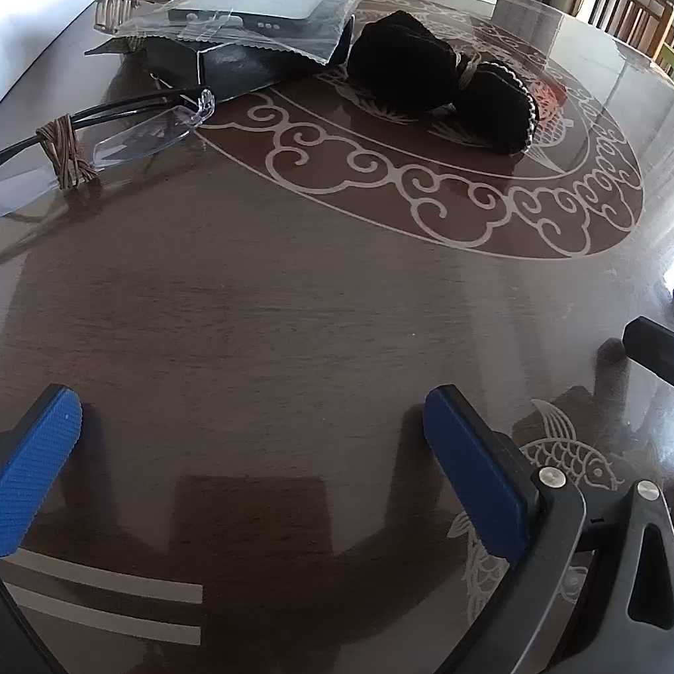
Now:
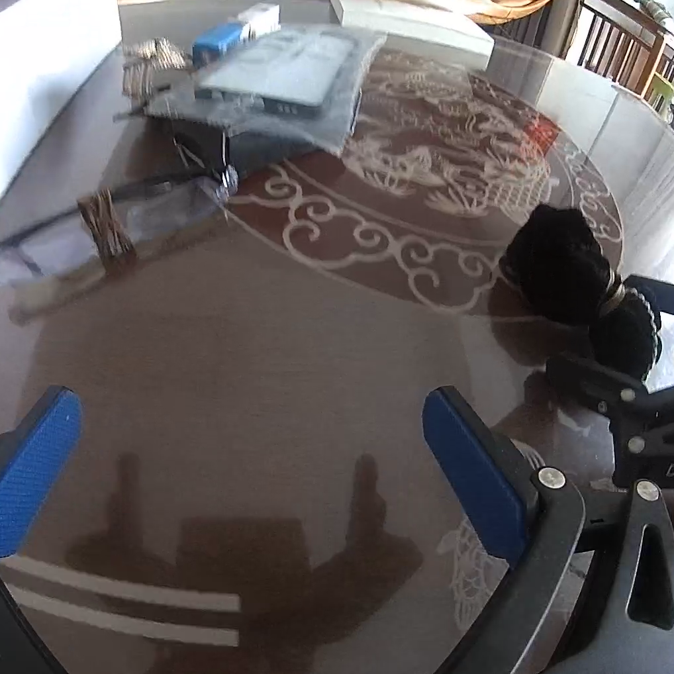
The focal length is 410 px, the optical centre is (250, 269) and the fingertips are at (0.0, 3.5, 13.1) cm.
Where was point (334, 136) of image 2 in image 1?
[320, 50]
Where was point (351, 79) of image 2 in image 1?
[342, 1]
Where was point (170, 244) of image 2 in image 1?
[141, 177]
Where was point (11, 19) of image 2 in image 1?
out of view
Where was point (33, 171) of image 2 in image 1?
[5, 115]
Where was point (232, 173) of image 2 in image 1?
[209, 96]
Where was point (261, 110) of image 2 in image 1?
[239, 27]
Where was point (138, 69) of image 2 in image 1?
[113, 3]
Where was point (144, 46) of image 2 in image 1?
out of view
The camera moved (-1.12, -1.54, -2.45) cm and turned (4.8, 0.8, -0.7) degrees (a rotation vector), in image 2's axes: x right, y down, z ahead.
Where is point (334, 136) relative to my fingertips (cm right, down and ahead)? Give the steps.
In image 1: (320, 50)
Lens distortion: too large to triangulate
Depth ≈ 18.2 cm
Right of the camera ≈ 3.9 cm
Down from the camera ≈ -6.2 cm
From the fingertips = (right, down, depth) - fingertips = (3.9, -6.2, 18.2) - (0.0, 3.5, 13.1) = (3.9, -9.7, 5.1) cm
Between the fingers? no
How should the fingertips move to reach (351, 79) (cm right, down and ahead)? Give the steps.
In image 1: (342, 1)
Lens distortion: too large to triangulate
Depth ≈ 22.3 cm
Right of the camera ≈ 6.2 cm
Down from the camera ≈ -11.5 cm
From the fingertips = (right, down, depth) - fingertips = (6.2, -11.5, 22.3) - (0.0, 3.5, 13.1) = (6.2, -15.0, 9.2) cm
Between the fingers? no
